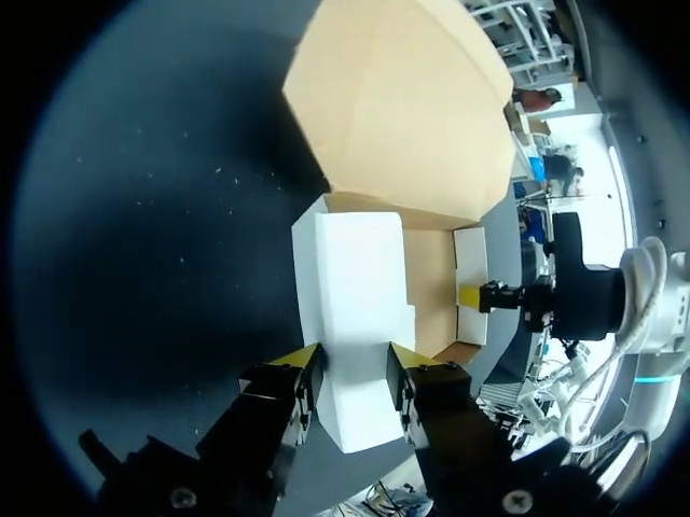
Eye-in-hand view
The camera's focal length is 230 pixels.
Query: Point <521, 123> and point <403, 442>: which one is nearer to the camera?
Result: point <403, 442>
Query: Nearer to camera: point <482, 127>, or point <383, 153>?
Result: point <383, 153>
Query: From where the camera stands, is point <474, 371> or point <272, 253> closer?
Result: point <272, 253>
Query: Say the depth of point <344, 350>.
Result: ~106 millimeters
